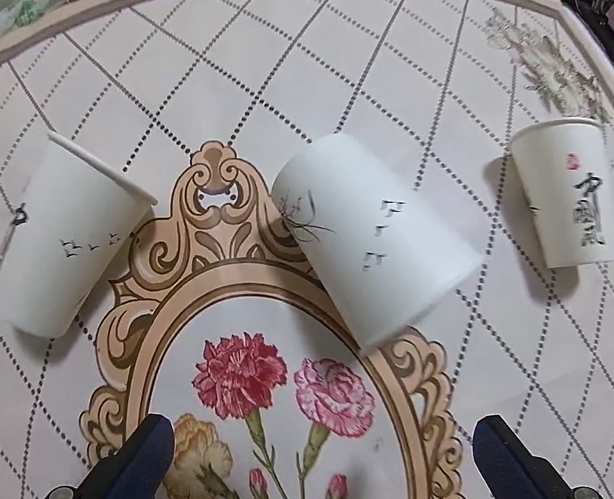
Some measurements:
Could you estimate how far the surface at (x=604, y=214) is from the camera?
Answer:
0.166 m
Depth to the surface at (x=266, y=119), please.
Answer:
0.226 m
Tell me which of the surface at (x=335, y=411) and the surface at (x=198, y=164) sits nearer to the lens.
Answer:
the surface at (x=335, y=411)
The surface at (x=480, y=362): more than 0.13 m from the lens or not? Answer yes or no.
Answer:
yes
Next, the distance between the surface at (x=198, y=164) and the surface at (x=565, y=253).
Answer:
0.228 m
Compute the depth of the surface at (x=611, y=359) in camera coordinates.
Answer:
0.202 m
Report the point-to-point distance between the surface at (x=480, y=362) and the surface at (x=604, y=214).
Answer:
0.123 m
